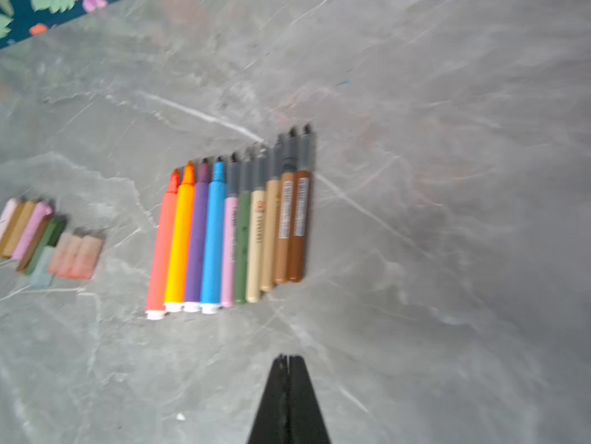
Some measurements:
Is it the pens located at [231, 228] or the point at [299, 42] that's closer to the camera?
The pens located at [231, 228].
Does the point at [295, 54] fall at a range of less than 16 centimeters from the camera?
No.
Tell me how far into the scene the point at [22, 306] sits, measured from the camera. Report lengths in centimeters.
27.8 centimeters.
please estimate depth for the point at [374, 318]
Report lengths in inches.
7.5 inches.
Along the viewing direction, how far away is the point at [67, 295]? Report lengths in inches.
10.5 inches.
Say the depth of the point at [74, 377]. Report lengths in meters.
0.239 meters.
